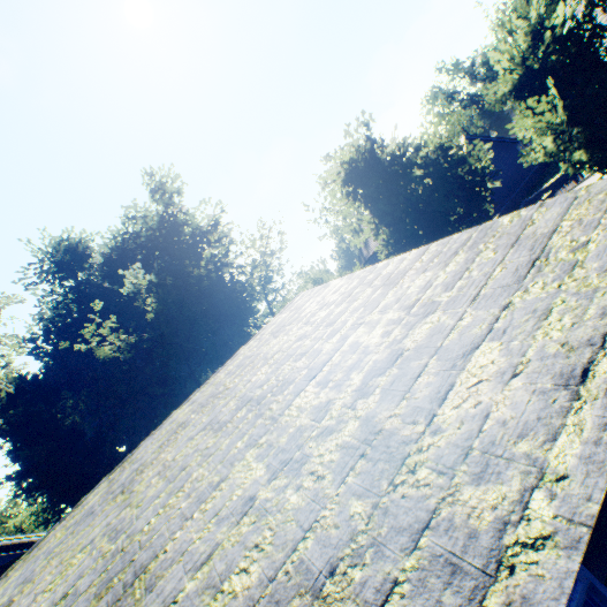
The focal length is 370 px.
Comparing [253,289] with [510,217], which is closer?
[510,217]

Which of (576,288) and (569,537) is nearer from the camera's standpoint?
(569,537)

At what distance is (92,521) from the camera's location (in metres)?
5.48

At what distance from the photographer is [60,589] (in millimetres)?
4213

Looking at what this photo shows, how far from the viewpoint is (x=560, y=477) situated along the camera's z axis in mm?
1504

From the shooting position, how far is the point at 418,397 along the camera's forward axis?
102 inches

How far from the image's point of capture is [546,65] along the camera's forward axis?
8.08 m

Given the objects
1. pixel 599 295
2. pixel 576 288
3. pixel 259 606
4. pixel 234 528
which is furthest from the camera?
pixel 234 528

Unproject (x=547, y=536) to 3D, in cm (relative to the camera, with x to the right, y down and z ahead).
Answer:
(93, 88, 137)

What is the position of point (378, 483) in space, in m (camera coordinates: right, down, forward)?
(0.45, 1.08, 2.19)

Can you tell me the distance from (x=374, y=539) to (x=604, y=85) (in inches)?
349

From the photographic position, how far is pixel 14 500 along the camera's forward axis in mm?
47134

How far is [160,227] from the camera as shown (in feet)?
157

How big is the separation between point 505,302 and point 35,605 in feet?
19.6

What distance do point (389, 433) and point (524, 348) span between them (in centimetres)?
103

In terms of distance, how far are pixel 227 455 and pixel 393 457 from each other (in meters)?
2.39

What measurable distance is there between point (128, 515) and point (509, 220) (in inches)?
227

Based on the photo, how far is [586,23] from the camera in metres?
7.13

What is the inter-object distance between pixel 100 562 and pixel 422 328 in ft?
13.8

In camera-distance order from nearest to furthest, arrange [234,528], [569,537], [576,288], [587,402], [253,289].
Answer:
[569,537] → [587,402] → [576,288] → [234,528] → [253,289]

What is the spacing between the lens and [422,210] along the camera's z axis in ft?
40.7

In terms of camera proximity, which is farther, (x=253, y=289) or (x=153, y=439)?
(x=253, y=289)

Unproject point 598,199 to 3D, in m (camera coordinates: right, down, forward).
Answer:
(2.59, -0.91, 3.12)
